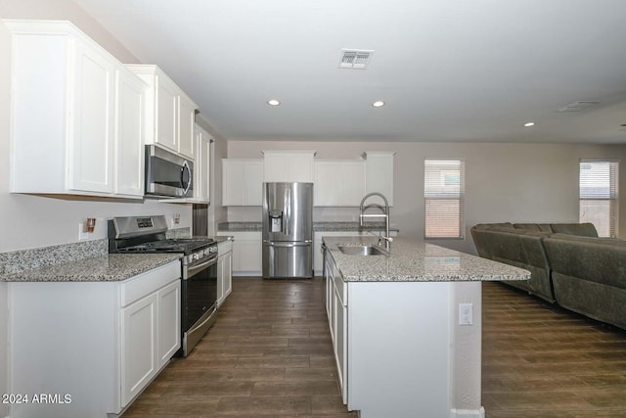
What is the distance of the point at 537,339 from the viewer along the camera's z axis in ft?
9.44

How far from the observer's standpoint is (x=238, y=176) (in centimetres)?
561

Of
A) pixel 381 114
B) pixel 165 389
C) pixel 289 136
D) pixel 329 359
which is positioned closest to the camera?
pixel 165 389

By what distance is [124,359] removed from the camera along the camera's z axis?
1.75m

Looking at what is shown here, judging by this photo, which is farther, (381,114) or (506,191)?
(506,191)

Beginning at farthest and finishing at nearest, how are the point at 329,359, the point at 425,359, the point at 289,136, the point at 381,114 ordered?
the point at 289,136 → the point at 381,114 → the point at 329,359 → the point at 425,359

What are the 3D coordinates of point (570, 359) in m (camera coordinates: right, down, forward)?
(2.12, 1.24, 2.50)

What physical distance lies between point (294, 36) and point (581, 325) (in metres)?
4.03

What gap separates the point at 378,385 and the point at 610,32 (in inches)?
120

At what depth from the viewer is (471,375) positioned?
1.77m

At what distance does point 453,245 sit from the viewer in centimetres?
621

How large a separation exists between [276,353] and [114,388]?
1.22 m

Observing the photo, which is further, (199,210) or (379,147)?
(379,147)

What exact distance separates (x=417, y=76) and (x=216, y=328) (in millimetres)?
3288

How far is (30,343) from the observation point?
66.5 inches

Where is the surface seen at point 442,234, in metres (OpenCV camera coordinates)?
(2.65, 0.52, 6.21)

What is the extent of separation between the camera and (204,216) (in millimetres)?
4855

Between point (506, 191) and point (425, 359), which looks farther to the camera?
point (506, 191)

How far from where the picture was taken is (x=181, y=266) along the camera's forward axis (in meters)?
2.46

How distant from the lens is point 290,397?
202cm

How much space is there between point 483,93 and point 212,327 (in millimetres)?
3987

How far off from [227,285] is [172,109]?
2.24 meters

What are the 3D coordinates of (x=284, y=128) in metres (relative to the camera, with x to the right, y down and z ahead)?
(-0.48, -1.34, 5.05)
